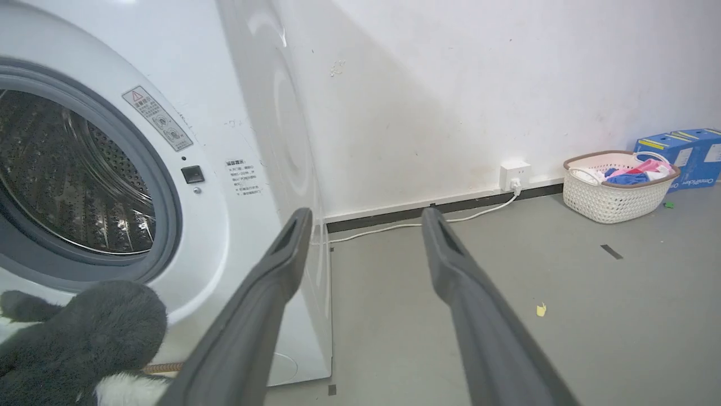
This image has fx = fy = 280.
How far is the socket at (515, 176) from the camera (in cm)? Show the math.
Real size ≈ 10.4 cm
Endpoints: (500, 176), (530, 176)
Size in the image = 530 − 500 = 30 px
Distance from the camera = focal length × real size ÷ size in the image = 280 × 10.4 ÷ 30 = 97.1 cm
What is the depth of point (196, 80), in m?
0.282
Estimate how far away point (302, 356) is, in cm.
50.0
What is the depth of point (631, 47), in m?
0.808
